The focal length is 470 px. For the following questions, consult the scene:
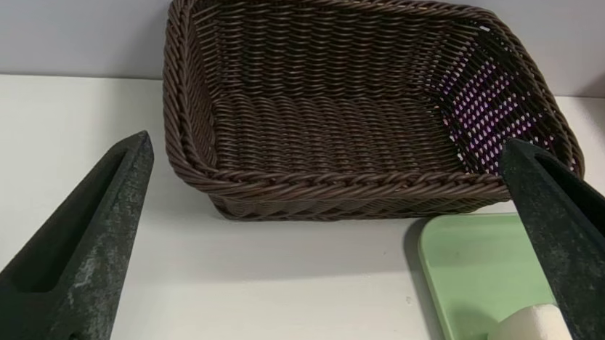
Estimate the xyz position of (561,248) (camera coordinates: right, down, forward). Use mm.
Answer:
(53, 16, 97)

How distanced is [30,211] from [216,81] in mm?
185

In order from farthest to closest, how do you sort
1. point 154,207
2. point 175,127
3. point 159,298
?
point 154,207
point 159,298
point 175,127

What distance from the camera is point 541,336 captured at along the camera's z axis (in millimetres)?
295

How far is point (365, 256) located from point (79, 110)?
27.7 centimetres

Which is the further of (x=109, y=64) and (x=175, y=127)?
(x=109, y=64)

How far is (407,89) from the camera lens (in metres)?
0.47

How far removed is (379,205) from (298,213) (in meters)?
0.06

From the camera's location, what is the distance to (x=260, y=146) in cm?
40.6

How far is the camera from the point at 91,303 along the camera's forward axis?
80 millimetres

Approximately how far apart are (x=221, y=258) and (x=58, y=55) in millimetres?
238

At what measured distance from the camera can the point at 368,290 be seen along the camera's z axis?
1.169ft

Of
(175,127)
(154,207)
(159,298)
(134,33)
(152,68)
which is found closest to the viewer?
(175,127)

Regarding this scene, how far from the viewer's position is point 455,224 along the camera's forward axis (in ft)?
1.31

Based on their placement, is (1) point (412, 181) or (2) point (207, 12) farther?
(2) point (207, 12)

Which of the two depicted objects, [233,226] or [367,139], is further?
[367,139]

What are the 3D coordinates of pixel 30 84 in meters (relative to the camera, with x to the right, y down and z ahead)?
(-0.247, -0.077, 0.413)

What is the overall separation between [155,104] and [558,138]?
33.8cm

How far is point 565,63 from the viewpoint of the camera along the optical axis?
515 mm

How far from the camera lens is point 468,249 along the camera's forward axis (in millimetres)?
394

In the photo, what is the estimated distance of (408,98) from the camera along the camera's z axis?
48.2 cm

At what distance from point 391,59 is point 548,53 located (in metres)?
0.19

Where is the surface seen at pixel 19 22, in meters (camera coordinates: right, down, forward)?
(-0.235, -0.123, 0.377)
